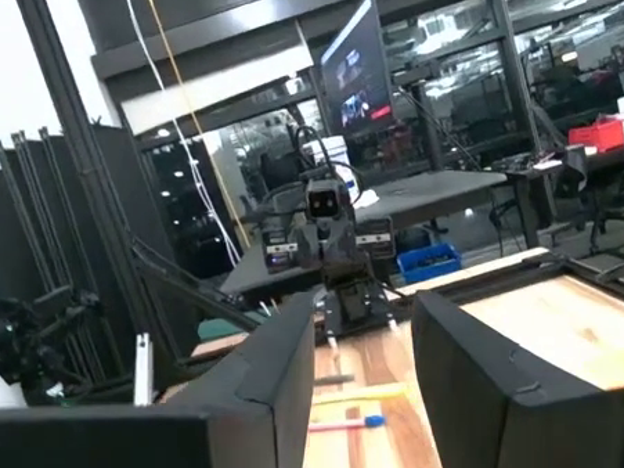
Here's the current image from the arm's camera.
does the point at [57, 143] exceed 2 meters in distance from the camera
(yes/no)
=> Yes
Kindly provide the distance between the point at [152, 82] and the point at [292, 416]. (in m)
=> 3.88 meters
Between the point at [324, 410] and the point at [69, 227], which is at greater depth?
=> The point at [69, 227]
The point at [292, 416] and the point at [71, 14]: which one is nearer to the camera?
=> The point at [292, 416]
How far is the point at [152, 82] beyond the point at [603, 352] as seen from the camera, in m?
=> 3.02 meters
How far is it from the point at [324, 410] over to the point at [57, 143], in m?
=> 2.61 meters
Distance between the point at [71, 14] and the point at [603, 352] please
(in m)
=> 3.95 meters
